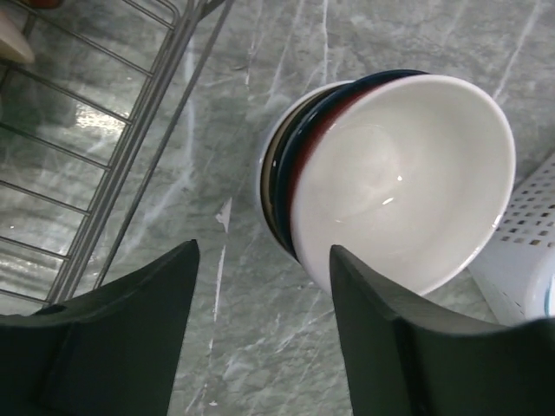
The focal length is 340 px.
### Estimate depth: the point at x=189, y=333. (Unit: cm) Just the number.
26.3

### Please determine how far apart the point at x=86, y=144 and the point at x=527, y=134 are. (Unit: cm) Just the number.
38.8

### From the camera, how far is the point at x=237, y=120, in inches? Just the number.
9.5

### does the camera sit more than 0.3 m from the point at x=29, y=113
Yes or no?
no

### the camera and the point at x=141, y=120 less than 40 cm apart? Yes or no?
yes

